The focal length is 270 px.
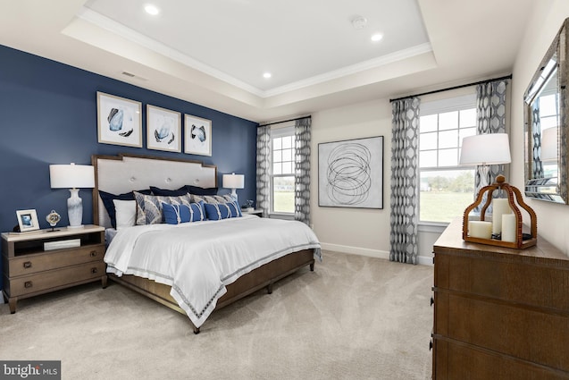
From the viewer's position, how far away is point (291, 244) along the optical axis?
11.0ft

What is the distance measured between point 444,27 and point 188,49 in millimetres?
2964

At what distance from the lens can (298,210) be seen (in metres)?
5.44

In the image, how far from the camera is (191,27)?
3011mm

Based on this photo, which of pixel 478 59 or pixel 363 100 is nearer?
pixel 478 59

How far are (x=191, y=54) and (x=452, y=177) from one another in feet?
13.5

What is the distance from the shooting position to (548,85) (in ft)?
5.19

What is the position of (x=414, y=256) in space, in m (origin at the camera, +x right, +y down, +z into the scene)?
(2.00, 1.02, 4.16)

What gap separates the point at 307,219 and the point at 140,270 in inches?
129

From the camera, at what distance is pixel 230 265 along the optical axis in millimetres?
2514

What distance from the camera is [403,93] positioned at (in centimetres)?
425

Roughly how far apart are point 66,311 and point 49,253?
2.07 feet

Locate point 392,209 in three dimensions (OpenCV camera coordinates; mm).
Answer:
(1746, 317, 4345)

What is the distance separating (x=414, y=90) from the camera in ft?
13.6

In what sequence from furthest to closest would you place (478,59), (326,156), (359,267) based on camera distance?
(326,156) > (359,267) > (478,59)

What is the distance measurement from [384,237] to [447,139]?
5.92 feet

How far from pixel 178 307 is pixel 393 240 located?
332cm

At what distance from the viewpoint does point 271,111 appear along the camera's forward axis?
5.19 metres

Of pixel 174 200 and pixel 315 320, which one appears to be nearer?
pixel 315 320

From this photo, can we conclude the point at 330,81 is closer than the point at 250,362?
No

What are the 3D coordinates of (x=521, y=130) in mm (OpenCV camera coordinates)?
(2410, -610, 2737)

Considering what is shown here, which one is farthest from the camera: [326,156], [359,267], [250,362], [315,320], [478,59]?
[326,156]

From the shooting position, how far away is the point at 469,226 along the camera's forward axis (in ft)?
4.81
